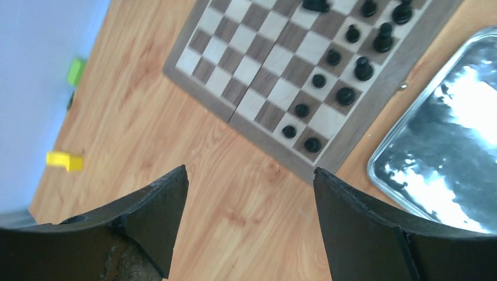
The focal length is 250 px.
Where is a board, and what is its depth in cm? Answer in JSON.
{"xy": [245, 61], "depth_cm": 32.1}
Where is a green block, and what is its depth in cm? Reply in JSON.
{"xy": [78, 65], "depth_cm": 48.9}
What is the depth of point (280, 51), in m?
0.303
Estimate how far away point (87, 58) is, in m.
0.498
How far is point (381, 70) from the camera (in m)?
0.259
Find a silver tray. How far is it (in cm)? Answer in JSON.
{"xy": [432, 165], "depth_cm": 25.6}
